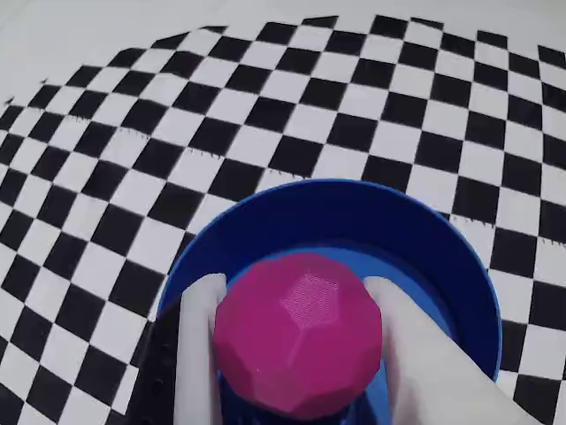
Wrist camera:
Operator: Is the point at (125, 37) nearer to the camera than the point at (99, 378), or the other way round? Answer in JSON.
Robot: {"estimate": "point at (99, 378)"}
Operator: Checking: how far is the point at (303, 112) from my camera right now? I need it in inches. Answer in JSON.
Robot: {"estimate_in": 8.9}
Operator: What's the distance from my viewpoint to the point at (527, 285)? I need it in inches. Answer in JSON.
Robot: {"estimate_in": 7.0}
